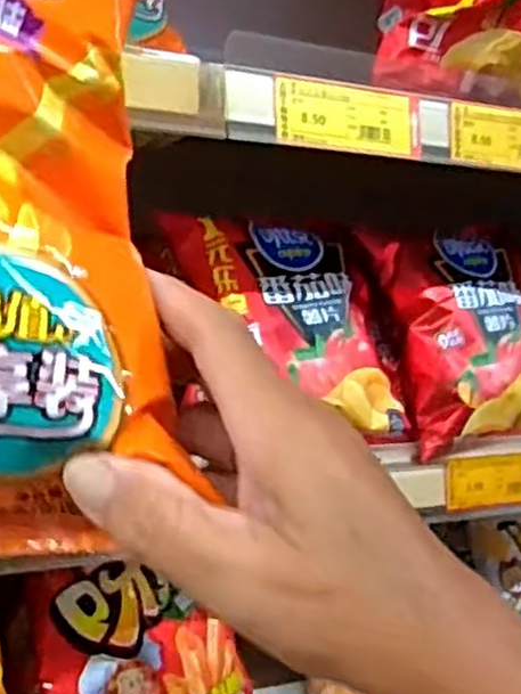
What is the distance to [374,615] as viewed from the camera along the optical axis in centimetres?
21.6

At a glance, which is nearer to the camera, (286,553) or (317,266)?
(286,553)

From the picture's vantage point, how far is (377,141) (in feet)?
1.628

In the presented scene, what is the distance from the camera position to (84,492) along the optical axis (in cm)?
23.7

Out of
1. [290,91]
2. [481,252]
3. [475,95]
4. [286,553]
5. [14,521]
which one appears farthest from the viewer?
[481,252]

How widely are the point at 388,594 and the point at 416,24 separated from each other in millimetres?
411

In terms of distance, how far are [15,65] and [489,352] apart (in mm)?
451

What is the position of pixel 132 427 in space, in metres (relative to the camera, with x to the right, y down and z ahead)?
(-0.039, 0.025, 0.248)

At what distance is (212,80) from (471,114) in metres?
0.174

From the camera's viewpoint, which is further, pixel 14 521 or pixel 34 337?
pixel 14 521

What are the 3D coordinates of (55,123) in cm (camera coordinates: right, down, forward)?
(-6.2, -6.8, 25.0)

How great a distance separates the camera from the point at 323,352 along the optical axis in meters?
0.549

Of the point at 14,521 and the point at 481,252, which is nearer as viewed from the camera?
the point at 14,521

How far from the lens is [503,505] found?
0.607 metres

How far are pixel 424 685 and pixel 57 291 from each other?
15.2cm

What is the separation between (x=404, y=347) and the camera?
613 mm

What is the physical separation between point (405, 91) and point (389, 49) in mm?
35

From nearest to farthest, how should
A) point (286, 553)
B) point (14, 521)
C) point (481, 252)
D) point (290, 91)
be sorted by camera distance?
point (286, 553) → point (14, 521) → point (290, 91) → point (481, 252)

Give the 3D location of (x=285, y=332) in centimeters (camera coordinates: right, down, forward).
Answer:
(1.7, -1.0, 54.8)

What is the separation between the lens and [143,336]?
0.844ft

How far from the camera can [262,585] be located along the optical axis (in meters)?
0.220

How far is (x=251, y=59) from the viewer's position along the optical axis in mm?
463

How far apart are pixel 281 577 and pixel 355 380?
35.0 cm
